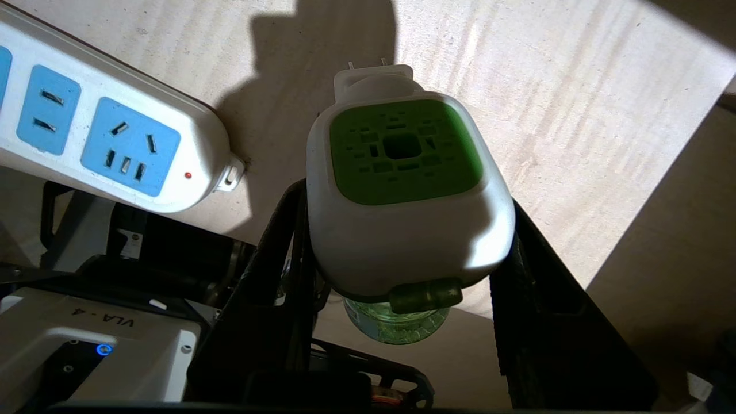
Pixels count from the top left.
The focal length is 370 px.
Q: From the camera, how far is pixel <569, 206>, in metres? Just the number.
A: 0.214
Q: What's the straight distance from pixel <569, 206> over to pixel <312, 44>, in metres? Just the number.
A: 0.167
Q: the camera and pixel <179, 50> less than 0.1 meters apart?
A: no
Q: closer to camera: pixel <208, 24> or pixel <248, 187>?
A: pixel <208, 24>
